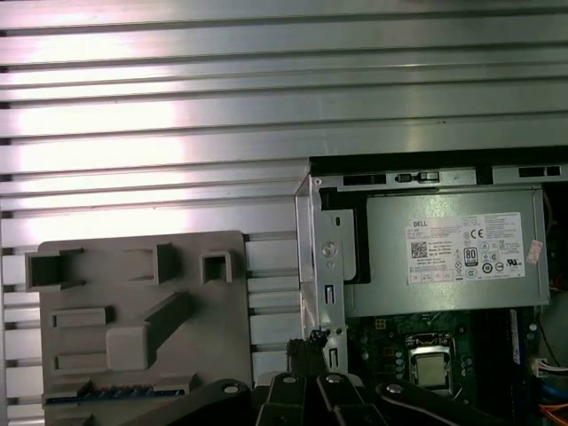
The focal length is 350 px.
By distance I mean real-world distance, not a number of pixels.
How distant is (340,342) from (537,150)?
17.2cm

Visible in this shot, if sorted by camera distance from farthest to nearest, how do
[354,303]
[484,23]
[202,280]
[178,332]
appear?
[484,23]
[178,332]
[202,280]
[354,303]

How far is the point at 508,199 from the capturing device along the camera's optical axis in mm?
227

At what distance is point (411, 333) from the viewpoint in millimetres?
363

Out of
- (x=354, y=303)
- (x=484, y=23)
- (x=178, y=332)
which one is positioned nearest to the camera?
(x=354, y=303)

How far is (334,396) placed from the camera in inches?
4.02

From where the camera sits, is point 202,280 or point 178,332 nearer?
point 202,280

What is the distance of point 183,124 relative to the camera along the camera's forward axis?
38.4 cm

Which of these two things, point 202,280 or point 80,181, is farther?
point 80,181

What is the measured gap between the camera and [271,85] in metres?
0.387

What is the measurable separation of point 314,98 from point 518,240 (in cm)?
24.8

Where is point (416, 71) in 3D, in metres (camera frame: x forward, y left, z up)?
(0.391, -0.149, 0.163)

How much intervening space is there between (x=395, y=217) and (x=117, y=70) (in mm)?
342

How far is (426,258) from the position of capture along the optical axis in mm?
226

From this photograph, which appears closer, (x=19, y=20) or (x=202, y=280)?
(x=202, y=280)

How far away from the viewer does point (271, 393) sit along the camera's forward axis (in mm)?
103

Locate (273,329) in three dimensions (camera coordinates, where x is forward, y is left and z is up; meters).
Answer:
(0.378, 0.011, -0.122)

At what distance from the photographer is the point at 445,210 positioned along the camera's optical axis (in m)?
0.226

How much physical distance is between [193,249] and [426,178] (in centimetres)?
24.9

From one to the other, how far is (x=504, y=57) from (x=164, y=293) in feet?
1.510

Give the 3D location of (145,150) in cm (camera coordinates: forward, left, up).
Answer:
(38.2, 15.1, 7.2)

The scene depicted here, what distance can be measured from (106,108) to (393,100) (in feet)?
1.044

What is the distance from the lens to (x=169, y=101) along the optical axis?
15.12 inches
